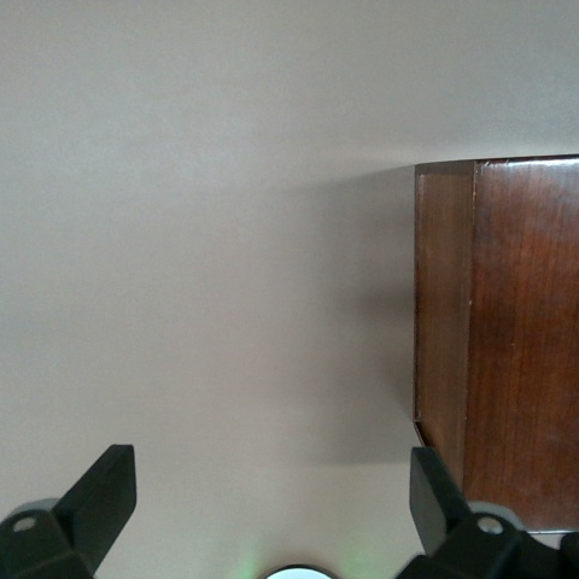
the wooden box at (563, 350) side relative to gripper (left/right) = Right
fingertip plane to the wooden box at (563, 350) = 22.9 centimeters
